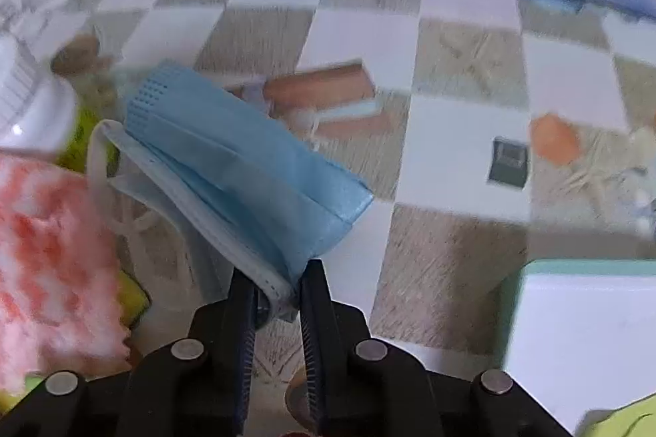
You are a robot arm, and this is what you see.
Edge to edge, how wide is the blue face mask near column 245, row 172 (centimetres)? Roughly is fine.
~4 cm

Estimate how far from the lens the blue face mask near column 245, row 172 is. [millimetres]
~119 mm

